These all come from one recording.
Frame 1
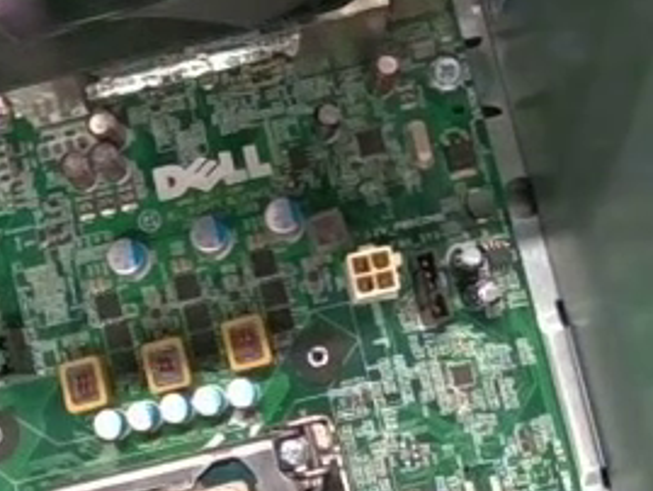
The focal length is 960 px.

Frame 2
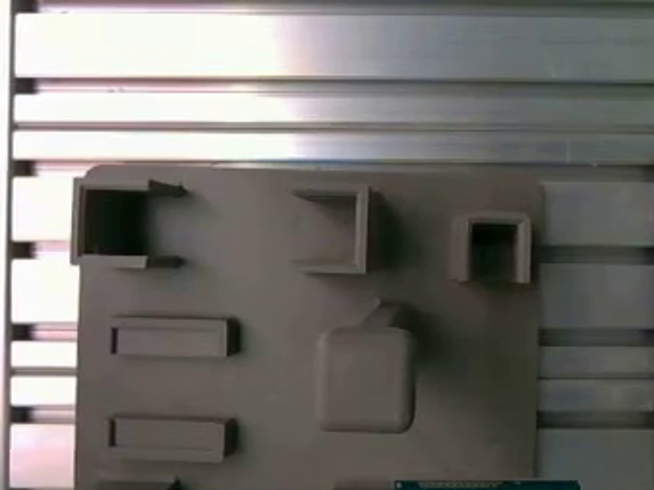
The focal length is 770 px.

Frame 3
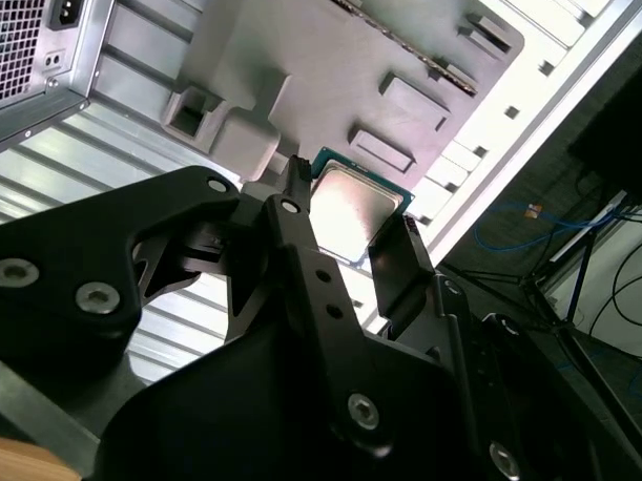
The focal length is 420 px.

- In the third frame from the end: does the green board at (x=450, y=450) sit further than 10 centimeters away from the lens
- yes
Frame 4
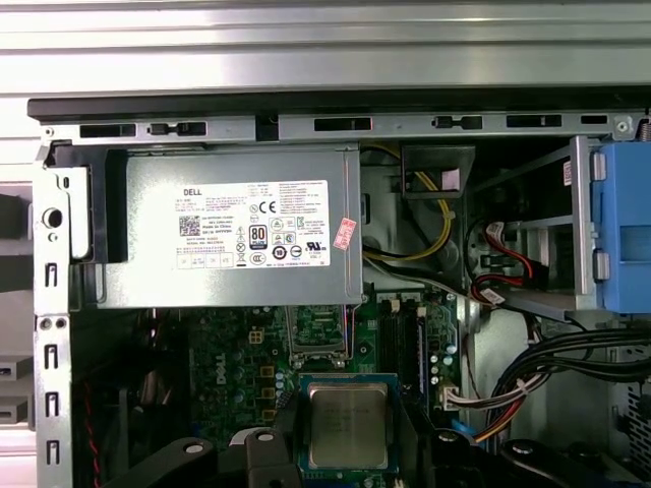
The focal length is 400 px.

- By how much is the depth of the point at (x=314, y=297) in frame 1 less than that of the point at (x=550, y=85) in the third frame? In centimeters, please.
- 11.5 centimeters
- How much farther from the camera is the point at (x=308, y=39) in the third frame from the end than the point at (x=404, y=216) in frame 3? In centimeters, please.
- 22.6 centimeters
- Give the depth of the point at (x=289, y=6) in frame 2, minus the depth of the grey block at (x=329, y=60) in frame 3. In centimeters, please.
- 6.2 centimeters
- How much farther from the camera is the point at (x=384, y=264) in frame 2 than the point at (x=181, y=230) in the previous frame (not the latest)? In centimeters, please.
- 26.5 centimeters
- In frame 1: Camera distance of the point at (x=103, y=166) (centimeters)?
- around 21.2 centimeters
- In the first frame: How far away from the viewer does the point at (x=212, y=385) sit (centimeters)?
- around 21.0 centimeters
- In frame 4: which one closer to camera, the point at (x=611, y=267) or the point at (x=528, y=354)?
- the point at (x=611, y=267)
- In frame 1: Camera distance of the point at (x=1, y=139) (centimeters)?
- around 22.1 centimeters
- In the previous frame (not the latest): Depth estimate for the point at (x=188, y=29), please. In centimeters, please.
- around 31.0 centimeters
